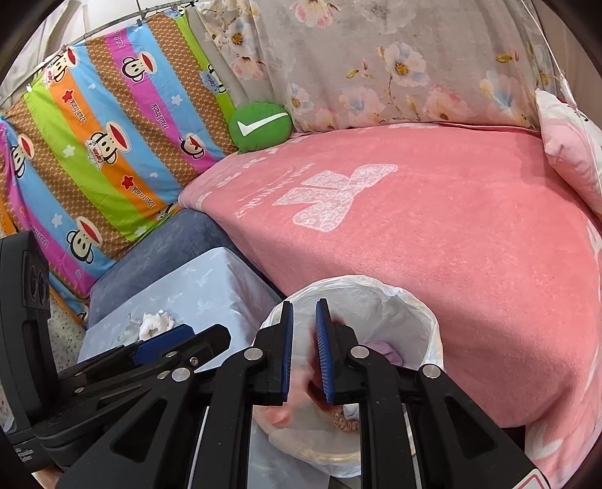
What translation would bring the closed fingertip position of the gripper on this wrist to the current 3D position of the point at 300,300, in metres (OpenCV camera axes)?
(-0.005, 0.034, 0.212)

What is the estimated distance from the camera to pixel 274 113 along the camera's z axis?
3.583 ft

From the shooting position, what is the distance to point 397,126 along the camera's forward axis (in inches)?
28.14

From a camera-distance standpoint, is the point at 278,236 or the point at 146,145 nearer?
the point at 278,236

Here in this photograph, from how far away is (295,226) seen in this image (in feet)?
1.436

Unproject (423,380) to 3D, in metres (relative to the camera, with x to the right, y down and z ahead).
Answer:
(0.041, 0.044, 0.063)

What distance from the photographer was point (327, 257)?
363 mm

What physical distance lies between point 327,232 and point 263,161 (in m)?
0.648

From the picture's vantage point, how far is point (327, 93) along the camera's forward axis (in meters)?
0.840

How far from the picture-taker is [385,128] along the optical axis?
0.746 meters

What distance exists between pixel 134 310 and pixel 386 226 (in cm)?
64.0

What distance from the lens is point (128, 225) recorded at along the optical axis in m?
0.892

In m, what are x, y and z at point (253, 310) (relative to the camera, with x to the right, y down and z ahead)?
(-0.099, 0.114, 0.449)

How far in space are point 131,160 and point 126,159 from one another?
0.086 ft

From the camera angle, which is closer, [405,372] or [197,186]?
[405,372]

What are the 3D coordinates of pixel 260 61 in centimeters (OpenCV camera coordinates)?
(-21.3, -95.9, 86.1)

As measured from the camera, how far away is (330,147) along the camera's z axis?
29.54 inches

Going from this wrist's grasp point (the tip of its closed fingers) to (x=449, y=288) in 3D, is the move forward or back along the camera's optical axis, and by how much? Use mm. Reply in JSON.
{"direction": "forward", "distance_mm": 103}

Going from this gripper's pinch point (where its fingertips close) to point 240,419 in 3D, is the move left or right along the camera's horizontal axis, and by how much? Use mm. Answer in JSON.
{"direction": "left", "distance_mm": 18}

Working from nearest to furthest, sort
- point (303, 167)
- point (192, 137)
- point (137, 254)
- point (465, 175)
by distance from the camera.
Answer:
1. point (465, 175)
2. point (303, 167)
3. point (137, 254)
4. point (192, 137)

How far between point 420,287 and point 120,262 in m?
1.195

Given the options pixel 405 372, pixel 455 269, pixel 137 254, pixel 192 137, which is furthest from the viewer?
pixel 192 137

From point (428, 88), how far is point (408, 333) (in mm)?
754

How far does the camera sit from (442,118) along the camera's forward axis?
0.606 metres

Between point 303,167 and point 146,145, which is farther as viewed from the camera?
point 146,145

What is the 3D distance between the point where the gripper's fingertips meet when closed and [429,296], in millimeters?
190

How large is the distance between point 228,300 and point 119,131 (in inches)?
38.91
